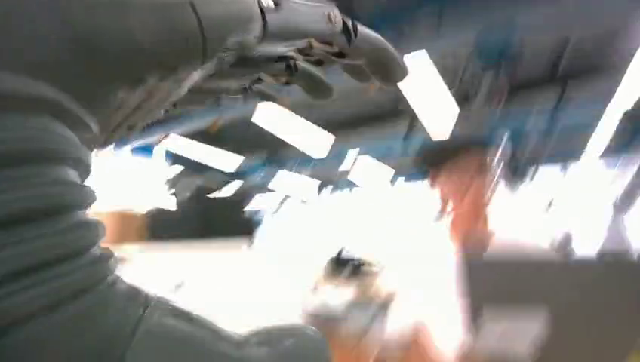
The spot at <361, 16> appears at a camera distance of 2.28m.
